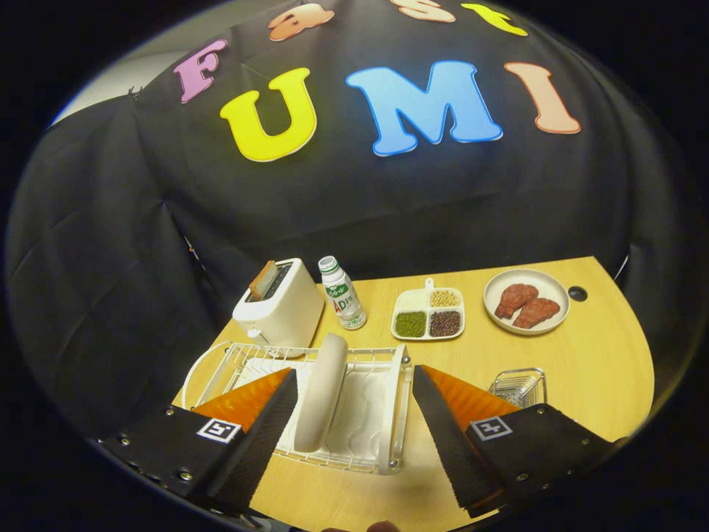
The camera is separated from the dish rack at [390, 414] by 22.6 centimetres.
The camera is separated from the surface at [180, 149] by 59.5 centimetres.
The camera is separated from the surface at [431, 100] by 44.1 centimetres.
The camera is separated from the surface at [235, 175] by 64.5 centimetres.
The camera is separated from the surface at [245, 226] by 75.1 centimetres.
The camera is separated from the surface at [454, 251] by 68.3 centimetres.
